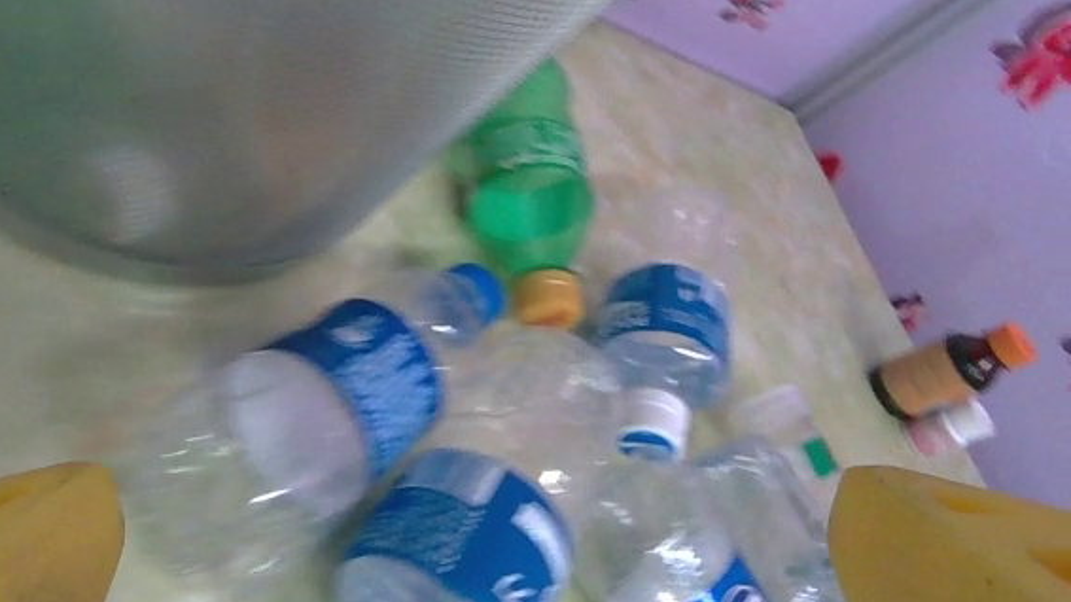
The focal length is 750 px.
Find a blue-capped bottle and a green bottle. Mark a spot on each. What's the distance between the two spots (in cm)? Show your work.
Blue-capped bottle: at (262, 457), depth ~ 19.7 cm
Green bottle: at (530, 201), depth ~ 35.0 cm
Gap across the image ~ 11.1 cm
Depth gap = 35.0 - 19.7 = 15.3 cm
Straight-line distance = sqrt(gap across the image**2 + depth gap**2) = sqrt(11.1**2 + 15.3**2) = 18.9 cm
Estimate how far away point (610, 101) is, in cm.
54.0
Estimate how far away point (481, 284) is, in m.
0.30
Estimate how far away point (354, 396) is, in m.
0.22
